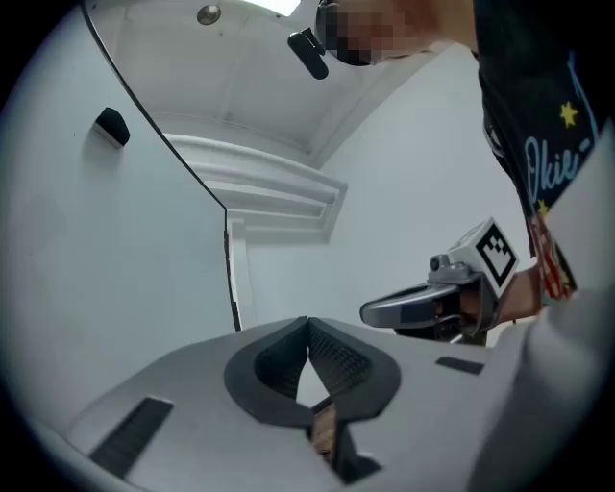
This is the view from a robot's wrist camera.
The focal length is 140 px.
<question>Please give distance of the white wall seen at (403, 191) from pixel (356, 142). I need it in feet. Just the number.</question>
<answer>2.5</answer>
<question>Please give distance of pixel (354, 186) from pixel (381, 271). I need it in feet. Just the number.</question>
<answer>2.7</answer>
<question>Please give distance of pixel (244, 179) from pixel (321, 221). I need it in feet. Just the number.</question>
<answer>3.3</answer>
<question>Please give distance of pixel (243, 226) from pixel (314, 283). I need it in feet. Just the number.</question>
<answer>2.7</answer>
